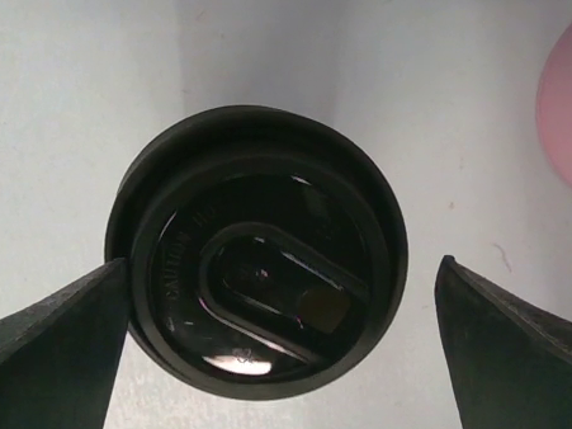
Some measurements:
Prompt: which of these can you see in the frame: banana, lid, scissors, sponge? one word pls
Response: lid

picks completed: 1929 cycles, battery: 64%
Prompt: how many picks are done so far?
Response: 1929 cycles

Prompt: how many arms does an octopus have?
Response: An octopus has eight arms.

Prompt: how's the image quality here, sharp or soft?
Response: a bit soft and grainy

Prompt: Now find how far the spot at (259,305) is from pixel (236,350).
Response: 0.6 in or so.

Prompt: Checking: how far is the spot at (259,305) from my camera right now?
Response: I'd estimate 6.1 in.

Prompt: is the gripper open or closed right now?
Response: It's open, with a wide gap between the two fingers.

